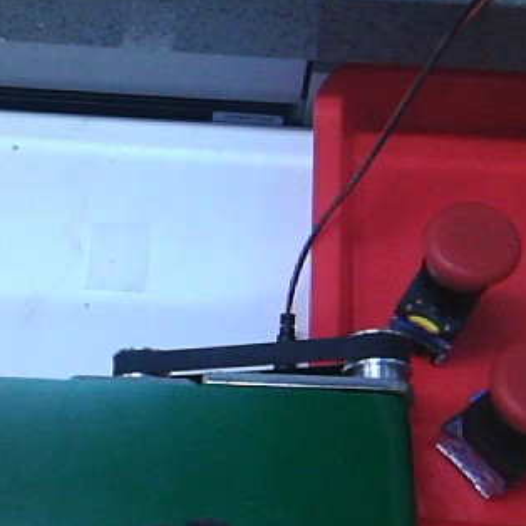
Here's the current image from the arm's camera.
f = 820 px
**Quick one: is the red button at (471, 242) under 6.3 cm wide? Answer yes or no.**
Yes

